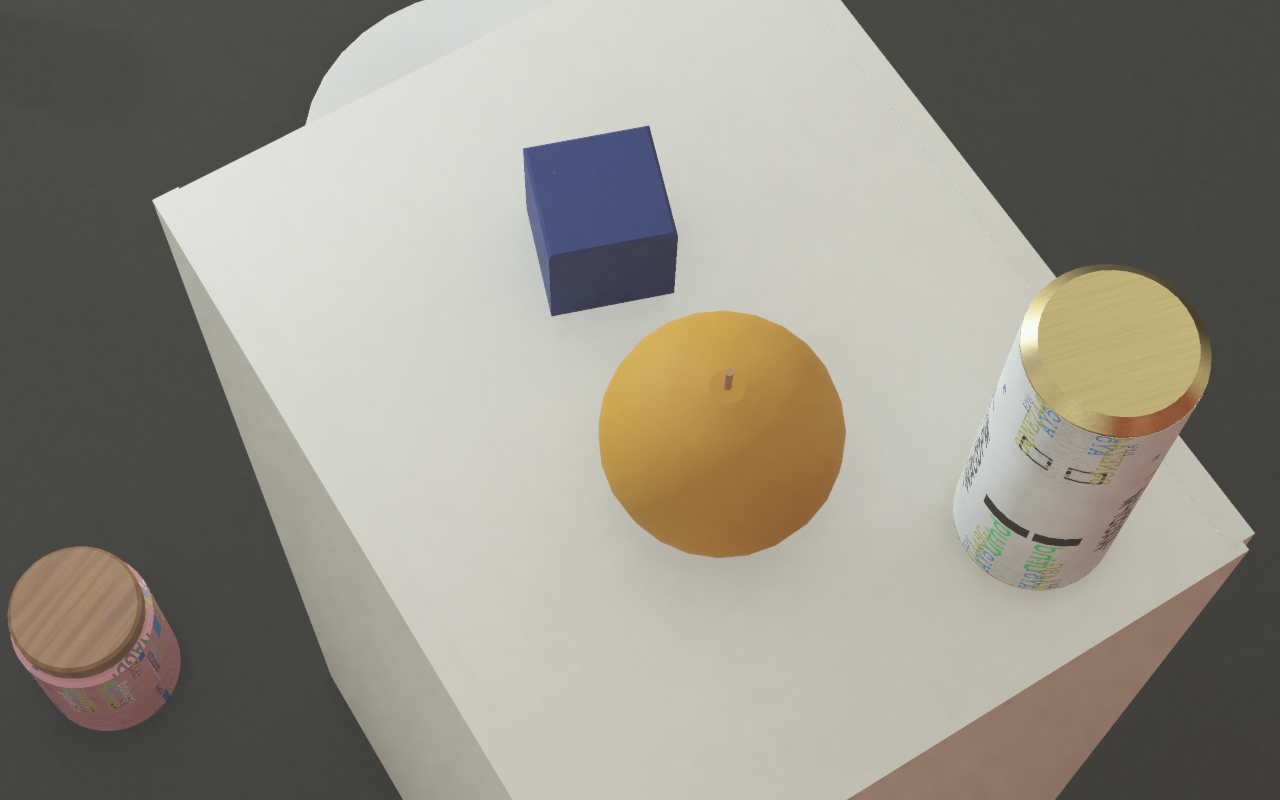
1. Which sits in front relative to the camera, the can @ column 1079, row 423 or the block @ column 600, row 220?
When the can @ column 1079, row 423 and the block @ column 600, row 220 are compared by distance to the camera, the closer is the can.
2. Camera distance of the jar @ column 94, row 638?
In this image, the depth of the jar @ column 94, row 638 is roughly 1.172 m.
3. what depth is the spot at pixel column 1273, row 619 at
The depth at the spot at pixel column 1273, row 619 is 1.305 m.
4. What's the z-distance of the spot at pixel column 856, row 530 from the camera?
The spot at pixel column 856, row 530 has a depth from the camera of 0.721 m.
5. please estimate depth for the spot at pixel column 1275, row 566
Seen from the camera, the spot at pixel column 1275, row 566 lies at a depth of 1.319 m.
6. I'd like to know the distance between the spot at pixel column 915, row 68 and the spot at pixel column 113, row 662.
The segment joining the spot at pixel column 915, row 68 and the spot at pixel column 113, row 662 has a length of 0.657 m.
